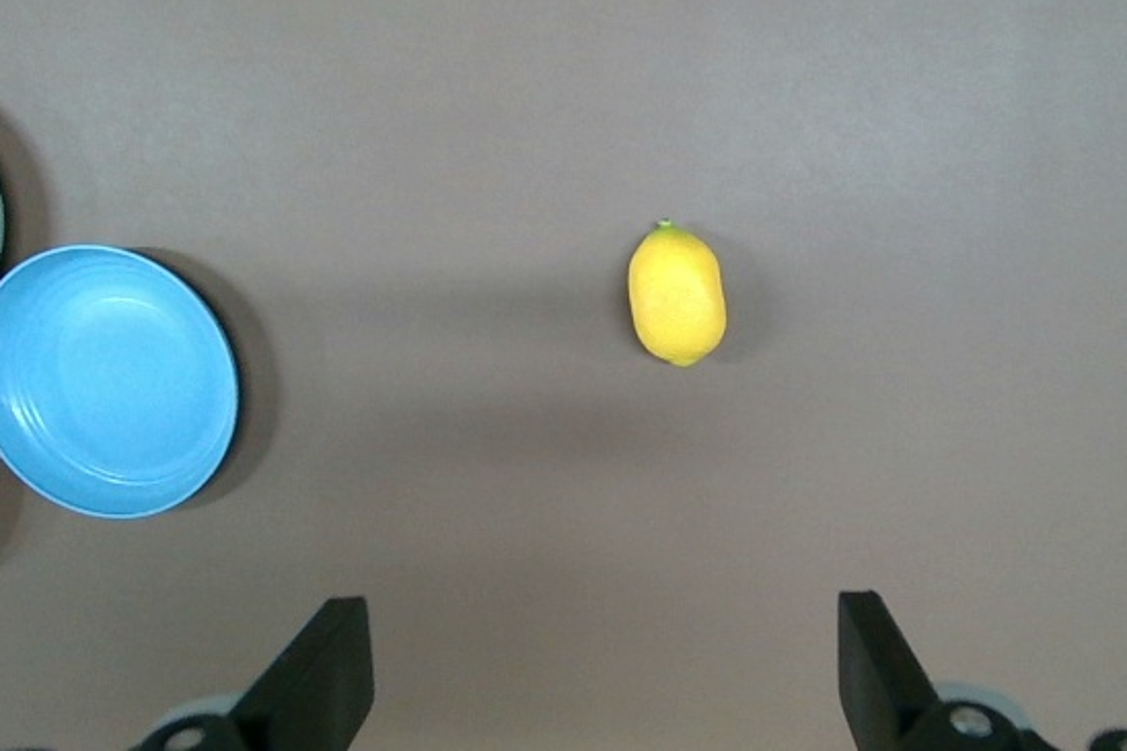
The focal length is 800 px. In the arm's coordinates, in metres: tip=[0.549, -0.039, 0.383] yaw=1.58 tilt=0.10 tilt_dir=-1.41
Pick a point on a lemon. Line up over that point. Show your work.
Lemon: at (675, 278)
Where the gripper would land: (690, 341)
Gap right in the image ≈ -0.009 m
Gap up in the image ≈ 0.038 m
Image right, in the arm's axes = (cos(yaw), sin(yaw)) = (cos(1.58), sin(1.58)) = (-0.009, 1.000)
Image up, in the arm's axes = (-sin(yaw), cos(yaw)) = (-1.000, -0.009)
Move = gap right × image right + gap up × image up = -0.009 × (-0.009, 1.000) + 0.038 × (-1.000, -0.009) = (-0.038, -0.009) m
New position = tip + move = (0.549, -0.039) + (-0.038, -0.009) = (0.511, -0.048) m
Length of the move = √((-0.038)² + (-0.009)²) = 0.039 m
Already lined up (within 0.02 m)? 0.039 ≥ 0.02, so no
